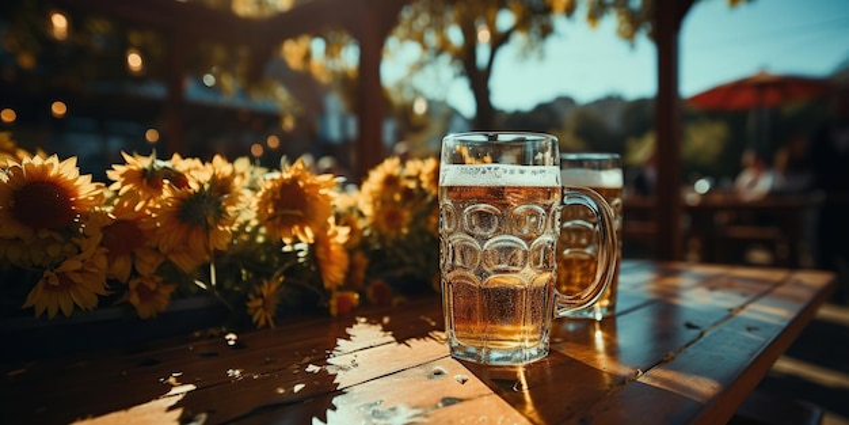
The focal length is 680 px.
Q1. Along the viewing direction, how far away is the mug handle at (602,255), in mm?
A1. approximately 556mm

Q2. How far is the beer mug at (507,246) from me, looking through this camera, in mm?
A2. approximately 548mm

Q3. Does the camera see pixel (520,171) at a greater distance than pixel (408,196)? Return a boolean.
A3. false

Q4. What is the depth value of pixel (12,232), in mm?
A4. approximately 524mm

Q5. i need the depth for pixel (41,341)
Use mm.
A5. approximately 549mm

